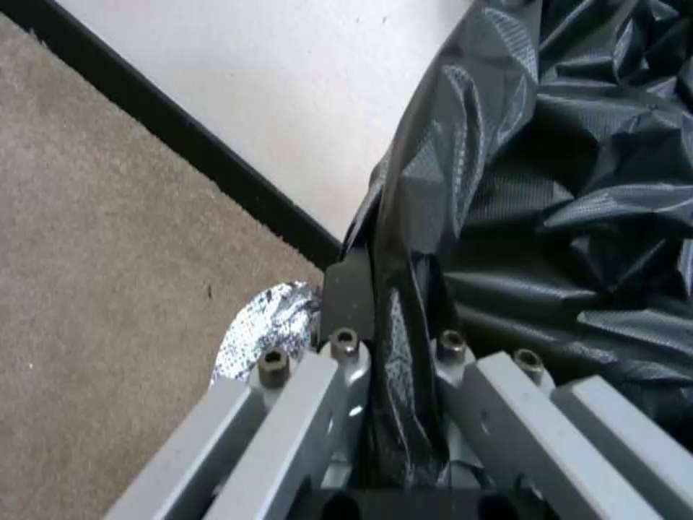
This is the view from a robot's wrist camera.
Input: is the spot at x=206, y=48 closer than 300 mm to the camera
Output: no
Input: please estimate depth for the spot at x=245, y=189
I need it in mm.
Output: Around 535 mm.
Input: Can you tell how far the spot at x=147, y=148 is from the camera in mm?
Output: The camera is 487 mm from the spot at x=147, y=148.
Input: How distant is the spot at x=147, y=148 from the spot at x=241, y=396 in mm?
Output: They're about 494 mm apart.
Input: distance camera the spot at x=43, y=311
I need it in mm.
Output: The depth is 332 mm.
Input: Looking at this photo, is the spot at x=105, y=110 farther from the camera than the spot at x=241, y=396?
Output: yes
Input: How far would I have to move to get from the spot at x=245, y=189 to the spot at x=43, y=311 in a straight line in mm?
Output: ~271 mm
